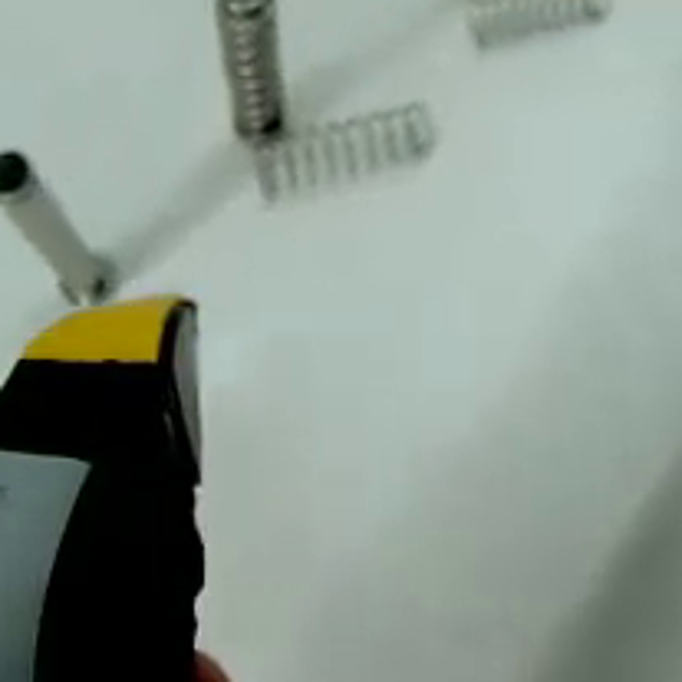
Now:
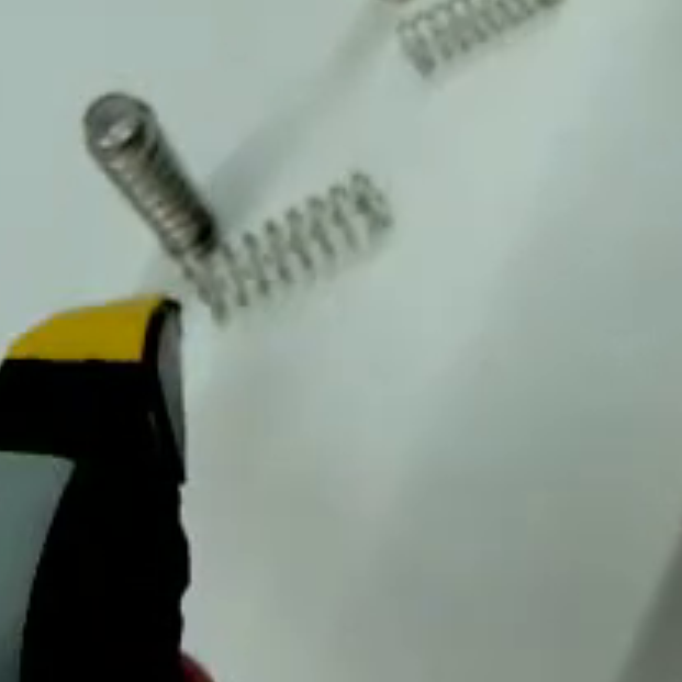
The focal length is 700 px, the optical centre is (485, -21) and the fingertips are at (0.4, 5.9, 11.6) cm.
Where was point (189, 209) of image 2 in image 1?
[270, 95]
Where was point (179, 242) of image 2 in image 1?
[252, 122]
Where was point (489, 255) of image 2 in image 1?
[506, 196]
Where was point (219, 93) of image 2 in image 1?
[305, 23]
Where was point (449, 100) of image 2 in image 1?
[497, 75]
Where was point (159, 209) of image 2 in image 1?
[252, 81]
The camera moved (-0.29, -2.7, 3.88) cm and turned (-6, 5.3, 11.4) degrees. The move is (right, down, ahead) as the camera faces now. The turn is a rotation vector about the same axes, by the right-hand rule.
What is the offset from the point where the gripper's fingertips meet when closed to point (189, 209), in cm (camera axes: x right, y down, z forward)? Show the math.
Match in image 1: (270, 95)
Lens distortion: too large to triangulate
Estimated depth: about 14.4 cm
Right of the camera: about -6.8 cm
Down from the camera: about 5.3 cm
Offset = (right, down, depth) - fingertips = (-6.8, 5.3, 14.4) - (0.4, 5.9, 11.6) = (-7.2, -0.6, 2.8) cm
Would closing now pinch that exact spot? no
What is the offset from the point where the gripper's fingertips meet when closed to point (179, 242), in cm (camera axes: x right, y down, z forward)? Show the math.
Match in image 1: (252, 122)
Lens distortion: too large to triangulate
Estimated depth: about 14.8 cm
Right of the camera: about -7.3 cm
Down from the camera: about 6.3 cm
Offset = (right, down, depth) - fingertips = (-7.3, 6.3, 14.8) - (0.4, 5.9, 11.6) = (-7.7, 0.4, 3.2) cm
Would closing now pinch that exact spot? no
